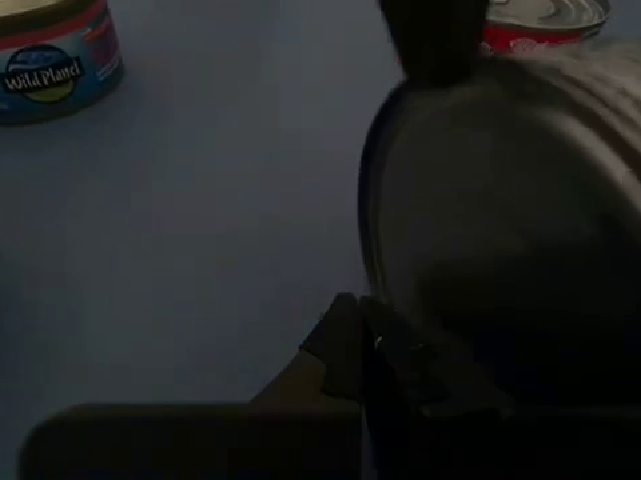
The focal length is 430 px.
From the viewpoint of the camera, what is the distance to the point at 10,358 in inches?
4.51

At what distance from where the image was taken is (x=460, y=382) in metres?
0.06

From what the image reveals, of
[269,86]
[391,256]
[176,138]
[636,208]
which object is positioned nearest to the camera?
[636,208]

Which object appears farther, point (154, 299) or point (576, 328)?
point (154, 299)

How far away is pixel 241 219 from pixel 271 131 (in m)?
0.05

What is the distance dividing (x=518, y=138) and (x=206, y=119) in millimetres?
145

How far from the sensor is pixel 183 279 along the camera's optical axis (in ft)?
0.44

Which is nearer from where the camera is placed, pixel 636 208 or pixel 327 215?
pixel 636 208

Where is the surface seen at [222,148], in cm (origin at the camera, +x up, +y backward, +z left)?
(3.7, -17.6, 4.0)

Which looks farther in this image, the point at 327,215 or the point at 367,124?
the point at 367,124

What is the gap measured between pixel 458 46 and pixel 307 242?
3.10 inches

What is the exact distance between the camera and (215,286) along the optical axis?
0.432 feet

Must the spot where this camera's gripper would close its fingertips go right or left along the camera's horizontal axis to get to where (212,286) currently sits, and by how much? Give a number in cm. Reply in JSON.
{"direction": "left", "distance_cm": 4.4}

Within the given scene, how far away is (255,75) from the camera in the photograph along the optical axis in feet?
0.70

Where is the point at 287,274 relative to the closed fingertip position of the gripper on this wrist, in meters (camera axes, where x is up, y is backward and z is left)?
(0.009, -0.026, 0.022)

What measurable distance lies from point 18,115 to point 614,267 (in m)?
0.21

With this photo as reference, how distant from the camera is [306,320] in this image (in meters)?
0.12

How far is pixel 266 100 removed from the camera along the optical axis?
0.20 metres

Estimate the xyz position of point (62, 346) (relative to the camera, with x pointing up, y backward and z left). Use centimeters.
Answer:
(-2.9, -11.7, 7.0)

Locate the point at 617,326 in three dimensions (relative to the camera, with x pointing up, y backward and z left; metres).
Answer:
(-0.013, -0.066, -0.046)

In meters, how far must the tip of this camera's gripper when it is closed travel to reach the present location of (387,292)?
0.01

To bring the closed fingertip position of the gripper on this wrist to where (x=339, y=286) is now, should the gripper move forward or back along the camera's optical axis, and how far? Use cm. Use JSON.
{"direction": "forward", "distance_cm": 2.4}

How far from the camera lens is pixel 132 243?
142 mm

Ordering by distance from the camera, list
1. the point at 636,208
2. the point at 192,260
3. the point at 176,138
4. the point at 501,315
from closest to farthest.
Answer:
the point at 636,208 < the point at 501,315 < the point at 192,260 < the point at 176,138

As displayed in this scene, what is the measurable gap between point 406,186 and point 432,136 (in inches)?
0.57

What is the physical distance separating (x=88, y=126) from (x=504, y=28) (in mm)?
185

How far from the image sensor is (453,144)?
89mm
